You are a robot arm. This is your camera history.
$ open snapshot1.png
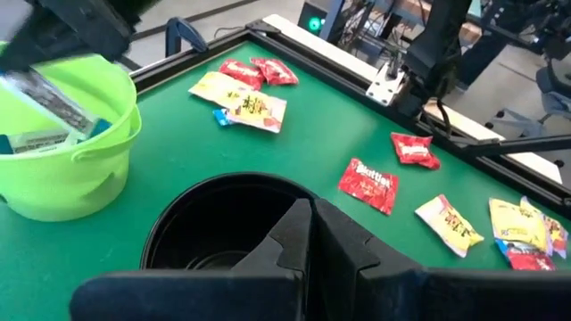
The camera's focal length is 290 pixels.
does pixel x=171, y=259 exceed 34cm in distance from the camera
No
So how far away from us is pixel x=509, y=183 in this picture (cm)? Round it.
53cm
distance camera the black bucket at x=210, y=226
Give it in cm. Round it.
25cm
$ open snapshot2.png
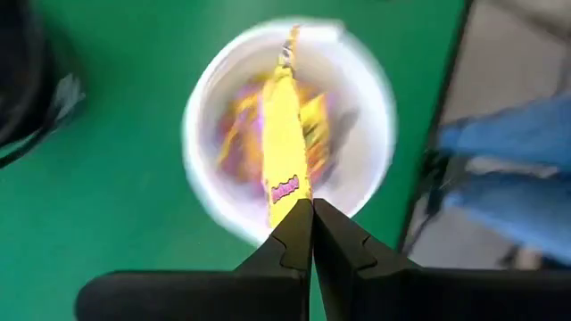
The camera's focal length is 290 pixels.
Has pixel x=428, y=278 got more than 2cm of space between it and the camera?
Yes
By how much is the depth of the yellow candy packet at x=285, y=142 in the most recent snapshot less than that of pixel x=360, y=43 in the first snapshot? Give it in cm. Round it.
228cm
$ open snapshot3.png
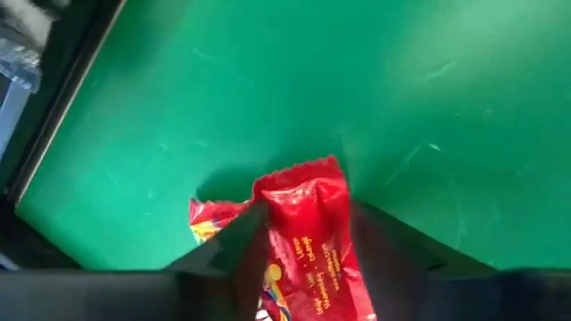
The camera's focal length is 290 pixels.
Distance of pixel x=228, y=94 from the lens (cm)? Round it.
10cm
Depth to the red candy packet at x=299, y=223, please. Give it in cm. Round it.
10cm
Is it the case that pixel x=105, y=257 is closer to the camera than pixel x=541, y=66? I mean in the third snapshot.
No
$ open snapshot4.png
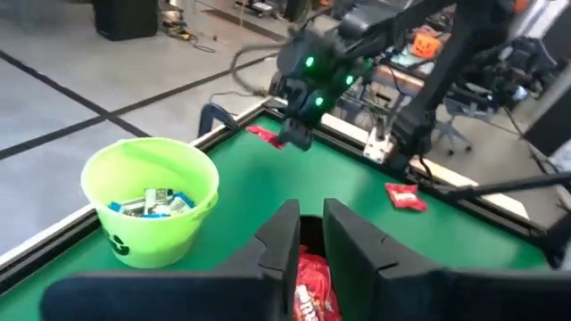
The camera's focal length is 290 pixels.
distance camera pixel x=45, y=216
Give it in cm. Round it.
128cm
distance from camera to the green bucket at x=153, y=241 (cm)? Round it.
32cm
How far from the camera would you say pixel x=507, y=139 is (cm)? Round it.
364cm
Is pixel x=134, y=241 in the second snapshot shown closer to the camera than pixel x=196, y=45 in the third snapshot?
No
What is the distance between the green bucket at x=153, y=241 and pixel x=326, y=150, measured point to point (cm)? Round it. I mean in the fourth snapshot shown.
48cm
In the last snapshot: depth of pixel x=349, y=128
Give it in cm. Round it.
85cm
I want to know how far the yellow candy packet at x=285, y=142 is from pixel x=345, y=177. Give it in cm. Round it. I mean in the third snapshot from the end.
14cm
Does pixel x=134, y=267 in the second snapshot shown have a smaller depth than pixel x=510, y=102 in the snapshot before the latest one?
No
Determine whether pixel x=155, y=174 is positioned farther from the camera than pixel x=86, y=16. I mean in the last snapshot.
No
